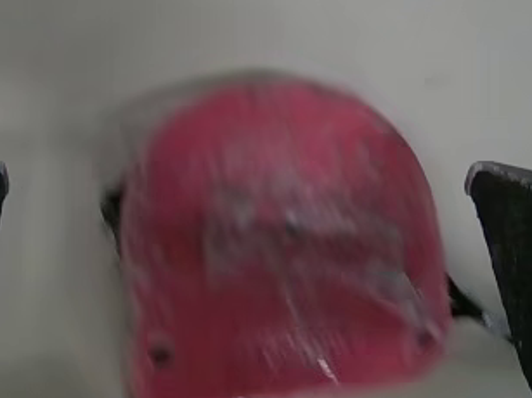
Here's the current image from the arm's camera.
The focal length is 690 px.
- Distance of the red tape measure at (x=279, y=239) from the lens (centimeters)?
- It's 10.0cm away.
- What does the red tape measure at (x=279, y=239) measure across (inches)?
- I'd estimate 2.0in.
